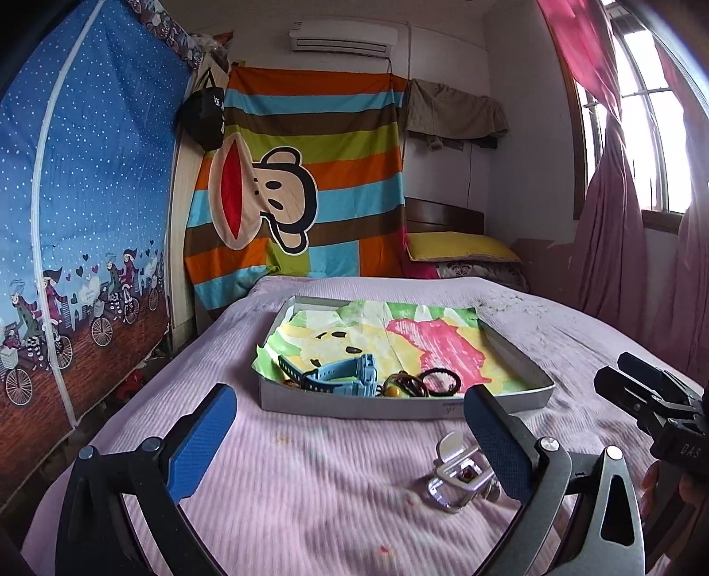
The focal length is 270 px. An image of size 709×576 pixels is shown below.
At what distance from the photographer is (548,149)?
1071 millimetres

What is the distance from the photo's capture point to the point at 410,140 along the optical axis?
1.635 m

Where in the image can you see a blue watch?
[341, 377]

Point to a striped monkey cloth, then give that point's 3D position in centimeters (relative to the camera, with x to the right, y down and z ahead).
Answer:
[301, 191], at (-29.3, -71.1, 152.0)

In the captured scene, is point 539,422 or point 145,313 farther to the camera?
point 145,313

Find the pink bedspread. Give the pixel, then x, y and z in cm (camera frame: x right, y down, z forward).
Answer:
(310, 488), at (-2.8, 12.4, 15.8)

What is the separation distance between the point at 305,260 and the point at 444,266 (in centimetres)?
75.6

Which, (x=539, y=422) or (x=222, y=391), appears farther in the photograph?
(x=539, y=422)

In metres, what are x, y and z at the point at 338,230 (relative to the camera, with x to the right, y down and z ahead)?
(-0.073, -0.464, 1.566)

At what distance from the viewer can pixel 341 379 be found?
271mm

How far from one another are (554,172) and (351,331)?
153.5cm

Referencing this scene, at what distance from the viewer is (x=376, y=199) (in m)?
1.559

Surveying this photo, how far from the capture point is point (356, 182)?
1569mm

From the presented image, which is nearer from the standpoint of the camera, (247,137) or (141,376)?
(141,376)

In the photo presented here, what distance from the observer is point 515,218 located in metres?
1.480

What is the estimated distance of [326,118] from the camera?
1.466m

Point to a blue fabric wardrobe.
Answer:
(80, 200)

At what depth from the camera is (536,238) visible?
1291 millimetres

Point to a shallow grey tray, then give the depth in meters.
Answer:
(399, 406), 0.234 meters

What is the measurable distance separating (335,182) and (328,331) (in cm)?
141.6

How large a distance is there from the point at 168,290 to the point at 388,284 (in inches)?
44.28

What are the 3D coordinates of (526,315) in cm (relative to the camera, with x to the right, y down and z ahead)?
(38.9, 1.3, 51.4)
